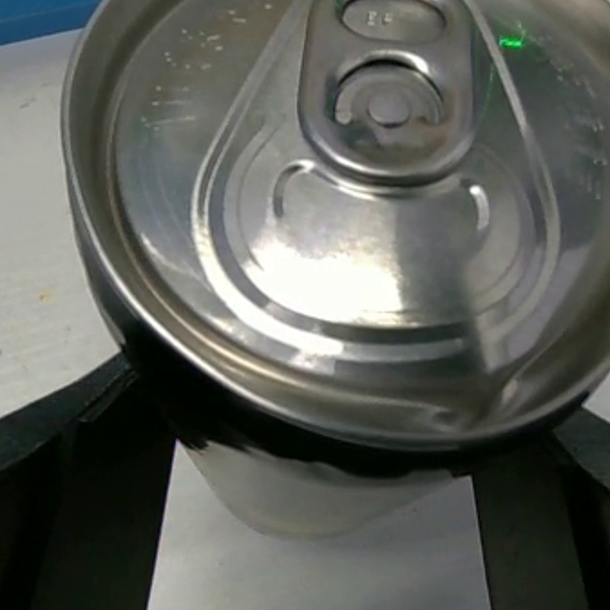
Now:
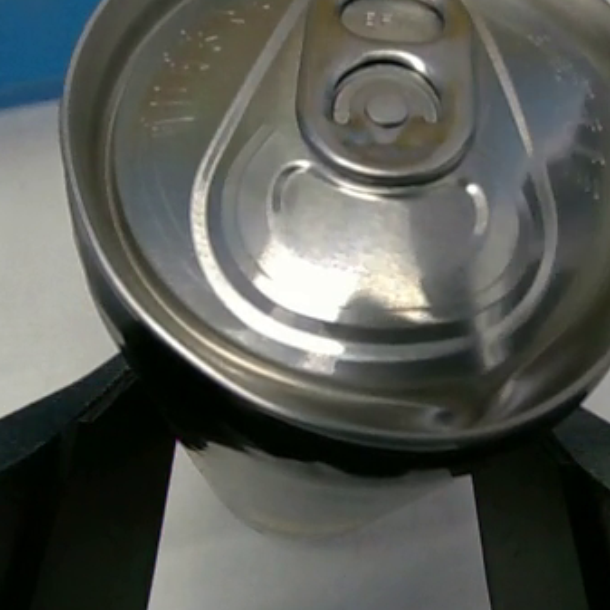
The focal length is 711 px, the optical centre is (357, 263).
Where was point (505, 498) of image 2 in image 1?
on the gripper
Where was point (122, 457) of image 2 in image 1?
on the gripper
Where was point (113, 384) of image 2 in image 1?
on the gripper
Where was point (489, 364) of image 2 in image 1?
moved
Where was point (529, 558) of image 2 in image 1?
on the gripper
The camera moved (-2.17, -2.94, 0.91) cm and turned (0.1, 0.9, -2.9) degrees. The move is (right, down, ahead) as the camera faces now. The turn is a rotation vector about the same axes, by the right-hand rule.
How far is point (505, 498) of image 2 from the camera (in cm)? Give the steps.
In image 1: it moves with the camera, so can't triangulate
Estimated depth ≈ 11.3 cm
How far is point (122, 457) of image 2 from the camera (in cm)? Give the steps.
In image 1: it moves with the camera, so can't triangulate
Estimated depth ≈ 10.6 cm
